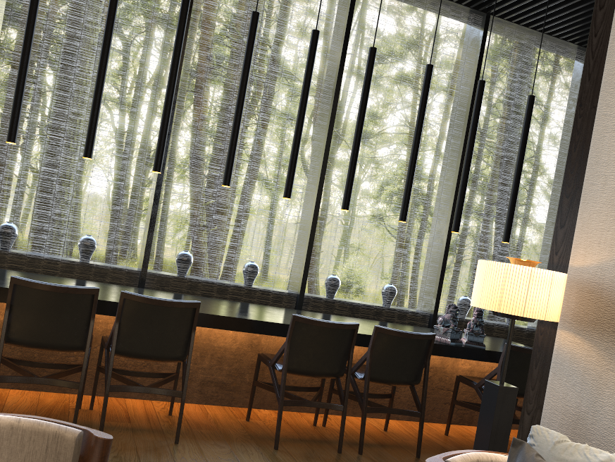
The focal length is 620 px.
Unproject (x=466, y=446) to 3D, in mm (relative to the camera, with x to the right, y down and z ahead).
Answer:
(1180, 1594, 4594)

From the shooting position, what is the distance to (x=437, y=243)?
6.53 metres

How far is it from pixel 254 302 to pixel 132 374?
209 centimetres

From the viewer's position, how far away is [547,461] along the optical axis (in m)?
2.17

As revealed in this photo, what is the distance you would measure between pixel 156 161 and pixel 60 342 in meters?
1.44

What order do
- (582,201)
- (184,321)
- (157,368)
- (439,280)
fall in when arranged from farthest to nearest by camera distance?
(439,280)
(157,368)
(184,321)
(582,201)

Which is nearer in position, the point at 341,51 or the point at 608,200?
the point at 608,200

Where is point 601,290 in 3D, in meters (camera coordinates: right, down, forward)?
(1.25, 0.26, 2.68)

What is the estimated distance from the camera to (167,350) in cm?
362

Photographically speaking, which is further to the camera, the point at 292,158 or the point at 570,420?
the point at 292,158

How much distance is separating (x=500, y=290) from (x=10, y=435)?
6.27 ft

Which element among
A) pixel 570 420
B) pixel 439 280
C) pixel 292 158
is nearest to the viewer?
pixel 570 420

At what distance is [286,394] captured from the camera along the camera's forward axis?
13.2ft

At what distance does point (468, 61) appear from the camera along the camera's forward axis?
658cm

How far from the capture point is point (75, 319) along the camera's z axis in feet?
11.2

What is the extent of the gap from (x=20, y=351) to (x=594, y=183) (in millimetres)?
3519

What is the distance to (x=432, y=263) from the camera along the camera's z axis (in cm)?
651

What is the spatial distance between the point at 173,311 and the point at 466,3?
465cm

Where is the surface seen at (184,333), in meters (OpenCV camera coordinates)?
(-0.73, 0.60, 3.64)

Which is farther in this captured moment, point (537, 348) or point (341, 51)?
point (341, 51)

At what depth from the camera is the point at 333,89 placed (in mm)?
6052

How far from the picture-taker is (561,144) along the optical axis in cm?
735

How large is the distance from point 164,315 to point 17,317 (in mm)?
779
